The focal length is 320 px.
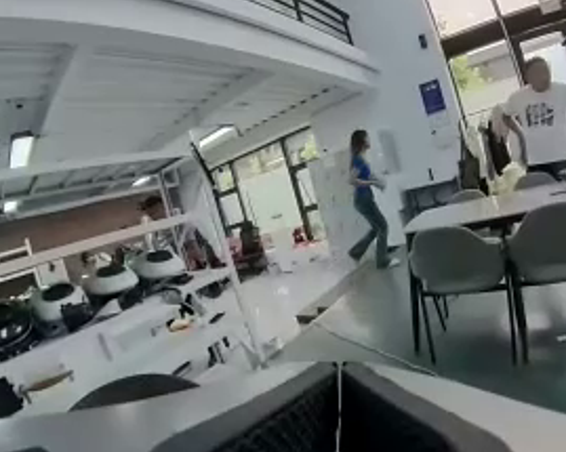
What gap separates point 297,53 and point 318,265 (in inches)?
134.21

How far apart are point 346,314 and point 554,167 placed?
2.136 meters

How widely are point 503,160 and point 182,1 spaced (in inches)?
155.49

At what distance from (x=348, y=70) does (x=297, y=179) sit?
2524mm

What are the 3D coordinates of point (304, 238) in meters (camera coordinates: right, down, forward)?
(0.396, 0.243, 6.073)

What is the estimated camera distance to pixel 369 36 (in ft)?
14.204

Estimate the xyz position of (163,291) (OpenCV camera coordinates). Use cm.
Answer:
(-73.0, 39.4, 190.6)

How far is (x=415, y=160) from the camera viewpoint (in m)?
4.292

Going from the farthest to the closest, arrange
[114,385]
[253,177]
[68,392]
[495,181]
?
[253,177] > [495,181] > [68,392] > [114,385]

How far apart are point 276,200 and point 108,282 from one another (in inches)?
186.43

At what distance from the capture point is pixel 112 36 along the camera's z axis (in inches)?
71.06

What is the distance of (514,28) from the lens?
3111 mm

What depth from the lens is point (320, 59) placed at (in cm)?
333.3

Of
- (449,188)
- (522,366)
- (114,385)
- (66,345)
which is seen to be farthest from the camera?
(449,188)

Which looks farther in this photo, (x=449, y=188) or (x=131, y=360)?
(x=449, y=188)

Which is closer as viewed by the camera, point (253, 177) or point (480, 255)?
point (480, 255)

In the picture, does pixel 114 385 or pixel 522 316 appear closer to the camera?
pixel 114 385

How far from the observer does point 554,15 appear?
272.1 cm

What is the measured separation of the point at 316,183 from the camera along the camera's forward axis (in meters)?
5.104

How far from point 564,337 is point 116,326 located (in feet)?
7.799

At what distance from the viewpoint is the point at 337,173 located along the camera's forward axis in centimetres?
480.8

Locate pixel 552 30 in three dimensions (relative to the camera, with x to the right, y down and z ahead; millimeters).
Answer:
(3429, -2582, 2797)

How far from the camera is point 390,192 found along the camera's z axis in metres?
4.406
